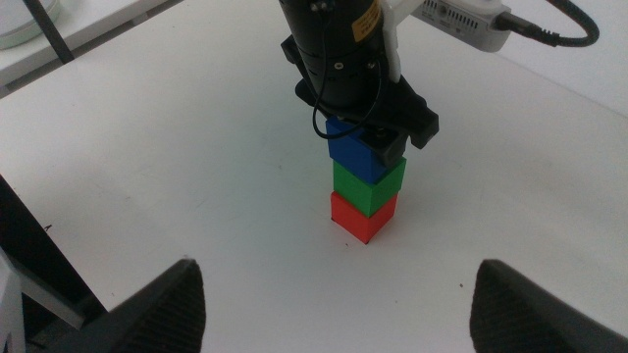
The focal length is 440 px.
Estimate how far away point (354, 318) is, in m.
0.43
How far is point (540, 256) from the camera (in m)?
0.46
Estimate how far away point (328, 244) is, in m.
0.48
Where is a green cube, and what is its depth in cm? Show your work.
Location: (367, 195)
Edge pixels: (335, 190), (400, 186)
Apparent size = √((400 − 335)² + (190 − 186)²) = 65 px
Actual size ≈ 6.5 cm
Depth = focal length × actual size ÷ apparent size = 440 × 6.5 ÷ 65 = 44.0 cm
